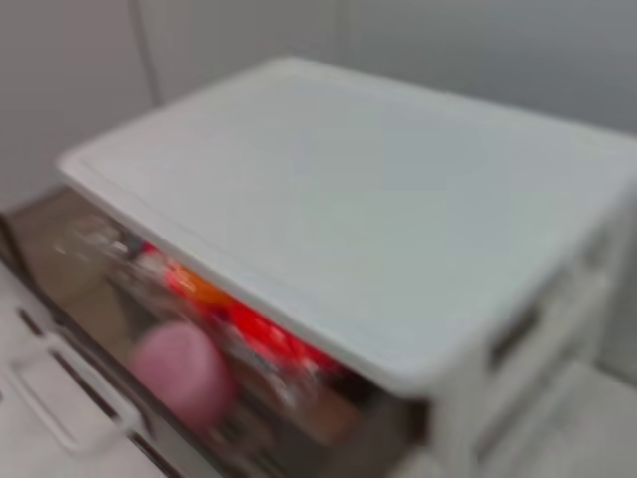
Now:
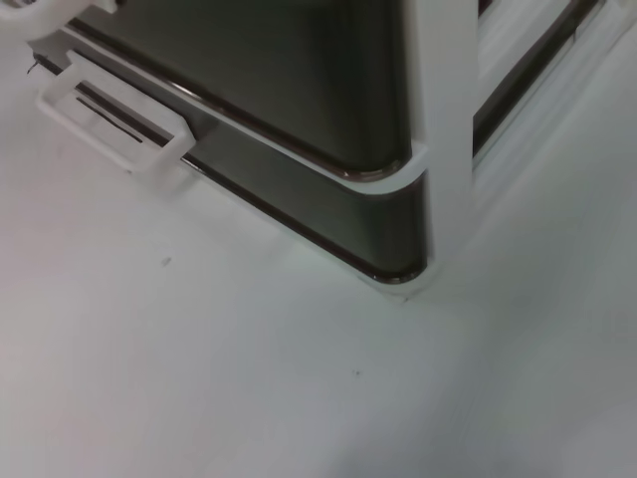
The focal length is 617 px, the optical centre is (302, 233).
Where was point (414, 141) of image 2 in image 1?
out of view
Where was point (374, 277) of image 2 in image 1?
out of view
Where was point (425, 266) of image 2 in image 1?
out of view
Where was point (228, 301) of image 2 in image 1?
out of view
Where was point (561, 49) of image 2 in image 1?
[510, 449]
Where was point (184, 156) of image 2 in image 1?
out of view
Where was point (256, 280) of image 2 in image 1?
out of view
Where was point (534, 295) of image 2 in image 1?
out of view
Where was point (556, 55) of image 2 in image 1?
[507, 453]
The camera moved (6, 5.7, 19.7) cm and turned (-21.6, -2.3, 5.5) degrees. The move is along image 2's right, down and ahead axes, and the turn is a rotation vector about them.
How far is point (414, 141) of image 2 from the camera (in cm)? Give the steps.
Same point in image 1: out of view, so can't triangulate
Depth by eye ≈ 20.3 cm
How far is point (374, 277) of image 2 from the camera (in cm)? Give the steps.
Same point in image 1: out of view, so can't triangulate
Depth by eye ≈ 29.3 cm
